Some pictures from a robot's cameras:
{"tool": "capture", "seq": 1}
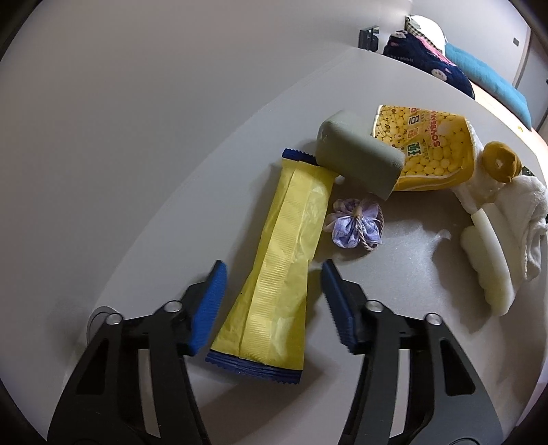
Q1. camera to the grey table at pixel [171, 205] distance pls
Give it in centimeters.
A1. ~16 cm.

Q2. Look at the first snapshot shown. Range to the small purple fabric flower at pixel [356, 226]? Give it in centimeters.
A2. ~12 cm.

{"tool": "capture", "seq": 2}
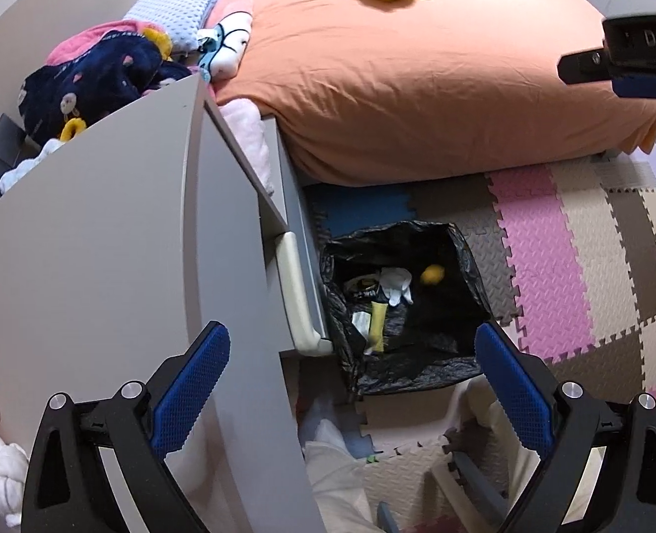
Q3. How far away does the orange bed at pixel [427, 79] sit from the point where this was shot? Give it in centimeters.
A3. ~55 cm.

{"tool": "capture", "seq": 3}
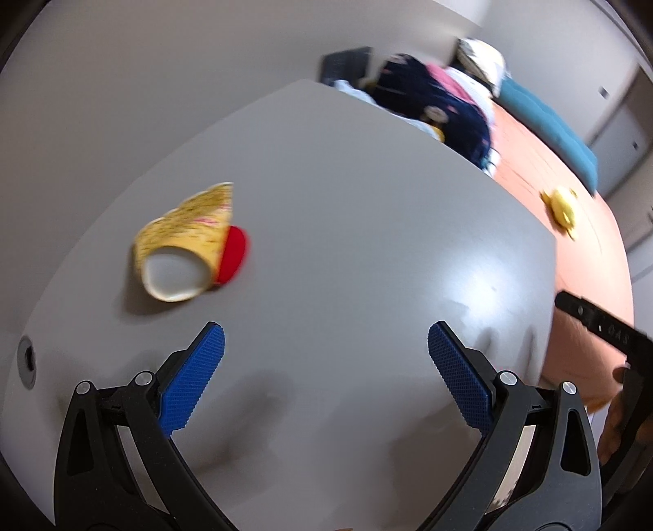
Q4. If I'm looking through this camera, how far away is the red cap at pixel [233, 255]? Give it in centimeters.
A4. ~18 cm.

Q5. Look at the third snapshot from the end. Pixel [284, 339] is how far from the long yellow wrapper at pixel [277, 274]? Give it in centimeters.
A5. ~3 cm.

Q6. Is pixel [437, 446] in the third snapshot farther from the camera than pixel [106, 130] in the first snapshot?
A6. Yes.

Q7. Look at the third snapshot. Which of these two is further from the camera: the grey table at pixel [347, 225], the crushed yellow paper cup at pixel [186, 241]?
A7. The grey table.

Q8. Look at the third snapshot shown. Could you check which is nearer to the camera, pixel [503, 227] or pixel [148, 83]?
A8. Pixel [148, 83].

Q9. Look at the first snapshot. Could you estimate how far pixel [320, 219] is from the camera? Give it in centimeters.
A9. ~12 cm.

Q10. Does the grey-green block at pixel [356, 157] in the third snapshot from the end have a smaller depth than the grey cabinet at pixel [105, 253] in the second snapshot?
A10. Yes.

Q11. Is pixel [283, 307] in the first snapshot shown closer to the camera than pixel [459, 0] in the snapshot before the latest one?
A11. Yes.

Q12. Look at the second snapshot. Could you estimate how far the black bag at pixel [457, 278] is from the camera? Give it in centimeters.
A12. ~67 cm.

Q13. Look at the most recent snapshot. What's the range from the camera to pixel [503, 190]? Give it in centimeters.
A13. ~30 cm.

